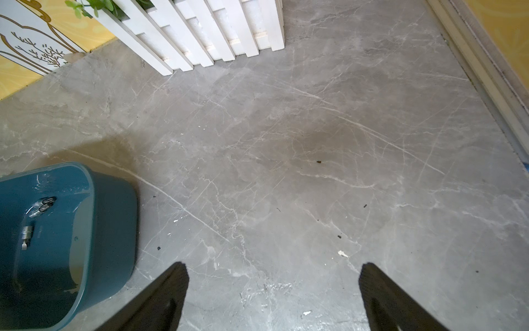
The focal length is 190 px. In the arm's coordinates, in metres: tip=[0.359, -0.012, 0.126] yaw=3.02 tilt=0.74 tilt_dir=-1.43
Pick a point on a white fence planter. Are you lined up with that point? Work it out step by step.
White fence planter: at (200, 37)
Spot straight below the gripper: (296, 242)
Offset right in the picture ≈ -0.116 m
Offset up in the picture ≈ 0.243 m
Picture right, in the arm's axes = (cos(yaw), sin(yaw)) = (cos(3.02), sin(3.02)) = (-0.993, 0.121)
Picture up, in the arm's axes = (-sin(yaw), cos(yaw)) = (-0.121, -0.993)
Move = offset right × picture right + offset up × picture up = -0.116 × (-0.993, 0.121) + 0.243 × (-0.121, -0.993) = (0.086, -0.255) m
New position = tip + move = (0.359, -0.012) + (0.086, -0.255) = (0.445, -0.267) m
Length of the move = √(0.086² + (-0.255)²) = 0.269 m
Lined up (within 0.02 m)? 0.269 ≥ 0.02, so no
